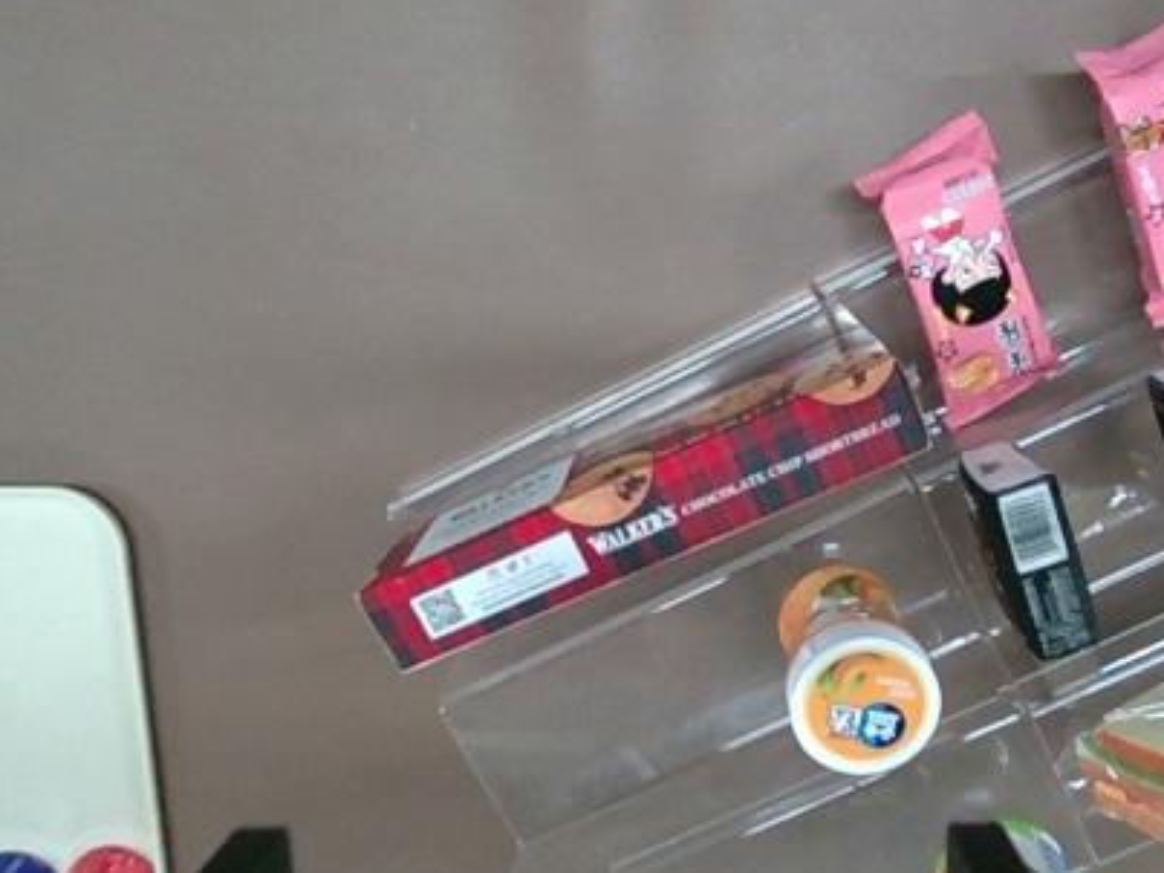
> Suppose the planner flips the frame vertically. Which side, left or right, holds the orange-capped bottle near (853,677)?
right
> Would the orange-capped bottle near (853,677) get closer to the centre if the camera's view shifted right?
yes
